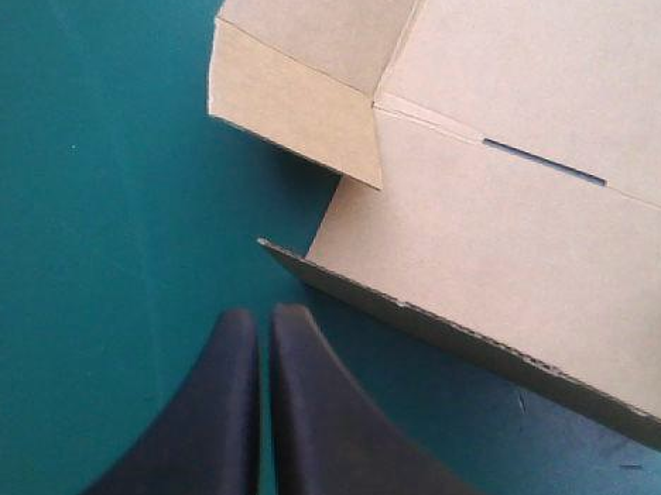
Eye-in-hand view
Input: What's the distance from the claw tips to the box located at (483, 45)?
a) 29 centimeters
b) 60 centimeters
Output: a
